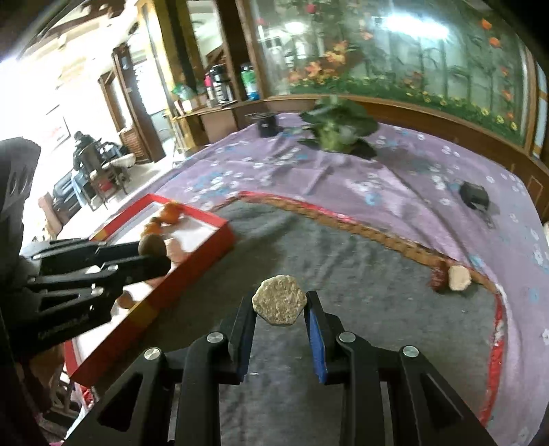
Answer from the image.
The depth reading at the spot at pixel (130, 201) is 410 mm.
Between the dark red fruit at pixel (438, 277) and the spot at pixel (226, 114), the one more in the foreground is the dark red fruit at pixel (438, 277).
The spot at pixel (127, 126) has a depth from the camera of 2993 mm.
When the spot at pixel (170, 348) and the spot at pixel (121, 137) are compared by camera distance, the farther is the spot at pixel (121, 137).
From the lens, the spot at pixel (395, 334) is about 144 mm away.
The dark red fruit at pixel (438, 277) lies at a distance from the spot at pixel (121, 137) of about 5194 mm.
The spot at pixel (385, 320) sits 155 mm from the camera.
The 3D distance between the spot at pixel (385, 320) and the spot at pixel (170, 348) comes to 196 mm.
